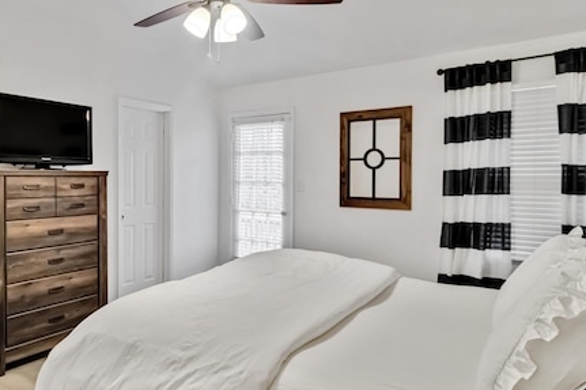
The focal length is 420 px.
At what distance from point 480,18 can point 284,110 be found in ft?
6.59

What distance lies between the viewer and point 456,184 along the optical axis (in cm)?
374

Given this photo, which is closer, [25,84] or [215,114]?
[25,84]

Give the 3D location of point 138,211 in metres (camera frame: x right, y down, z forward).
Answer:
(-1.62, 0.17, 4.26)

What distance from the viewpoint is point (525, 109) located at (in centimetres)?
352

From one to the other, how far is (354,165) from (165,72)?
222 cm

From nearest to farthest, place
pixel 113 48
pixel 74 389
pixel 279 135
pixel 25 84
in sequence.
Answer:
pixel 74 389 < pixel 25 84 < pixel 113 48 < pixel 279 135

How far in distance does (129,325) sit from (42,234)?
1.75 meters

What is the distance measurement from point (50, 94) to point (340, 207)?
9.40 feet

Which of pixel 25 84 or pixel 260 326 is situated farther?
pixel 25 84

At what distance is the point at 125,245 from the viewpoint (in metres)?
4.12

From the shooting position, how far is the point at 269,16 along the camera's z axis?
3667mm

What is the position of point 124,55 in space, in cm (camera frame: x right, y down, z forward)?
(-165, -137, 399)

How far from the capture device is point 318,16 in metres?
3.57

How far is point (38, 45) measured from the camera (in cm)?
328

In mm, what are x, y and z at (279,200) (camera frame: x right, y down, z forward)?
(-166, 62, 4709)

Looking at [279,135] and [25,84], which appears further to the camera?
[279,135]

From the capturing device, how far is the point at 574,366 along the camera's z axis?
3.65ft

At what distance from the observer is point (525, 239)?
3.56m

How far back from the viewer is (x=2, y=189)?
2702mm

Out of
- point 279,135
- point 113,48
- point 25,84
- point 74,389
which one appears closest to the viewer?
point 74,389

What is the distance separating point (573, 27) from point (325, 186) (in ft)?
7.67

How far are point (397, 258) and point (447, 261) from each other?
47 cm
